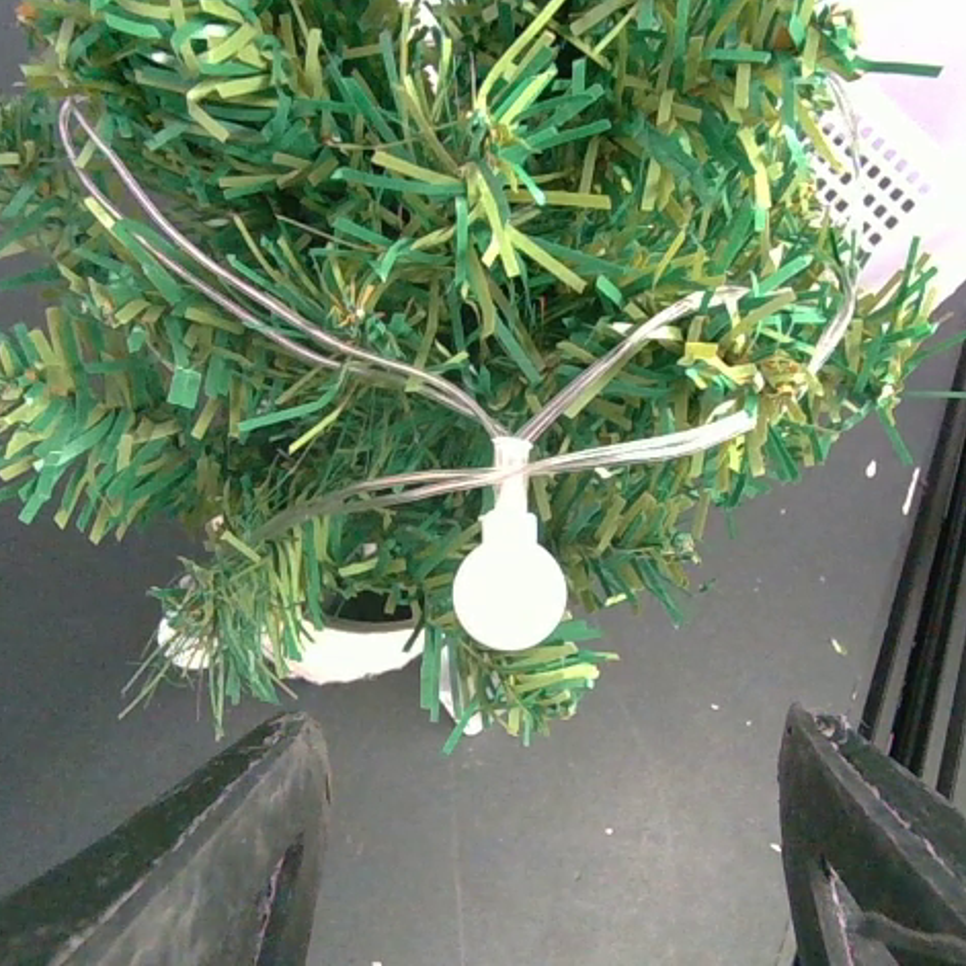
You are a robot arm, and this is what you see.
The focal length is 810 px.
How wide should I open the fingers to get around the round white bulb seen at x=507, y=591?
15mm
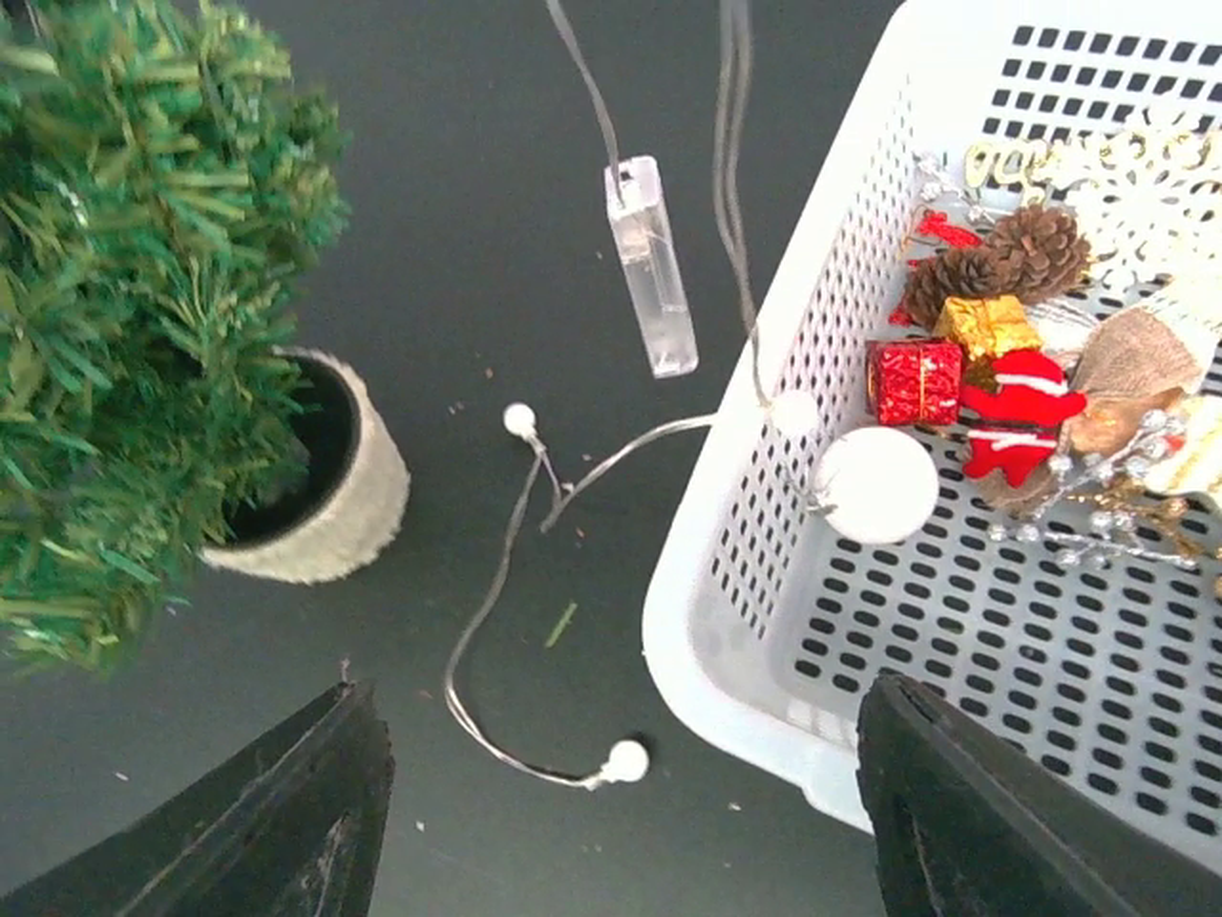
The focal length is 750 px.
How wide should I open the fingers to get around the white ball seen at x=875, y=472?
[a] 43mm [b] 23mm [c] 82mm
[a] 43mm
